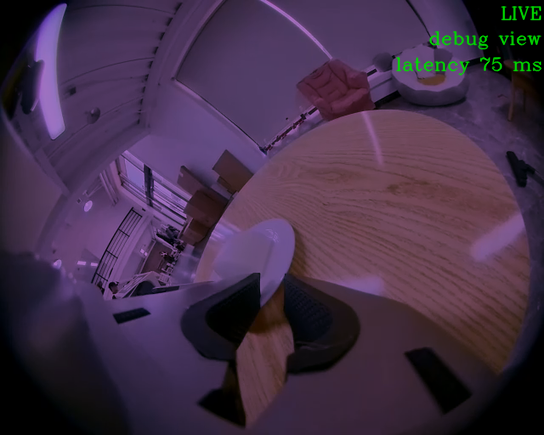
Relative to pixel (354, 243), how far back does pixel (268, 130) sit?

173.1cm

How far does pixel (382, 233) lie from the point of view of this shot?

7.7cm

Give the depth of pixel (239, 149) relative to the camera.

200.6cm

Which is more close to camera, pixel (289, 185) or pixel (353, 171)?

Pixel (353, 171)

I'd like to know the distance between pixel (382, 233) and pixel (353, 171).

8.3cm

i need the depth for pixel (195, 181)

235.2cm

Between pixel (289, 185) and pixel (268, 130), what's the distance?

203.6cm

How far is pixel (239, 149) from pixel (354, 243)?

229.8cm

